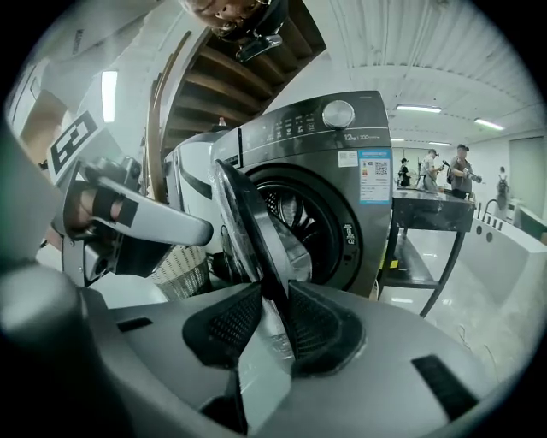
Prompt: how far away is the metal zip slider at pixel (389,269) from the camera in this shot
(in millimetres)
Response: no metal zip slider visible

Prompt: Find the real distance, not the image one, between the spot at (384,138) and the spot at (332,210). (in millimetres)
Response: 192 mm

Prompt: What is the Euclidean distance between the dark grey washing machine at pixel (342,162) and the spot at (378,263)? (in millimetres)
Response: 246 mm

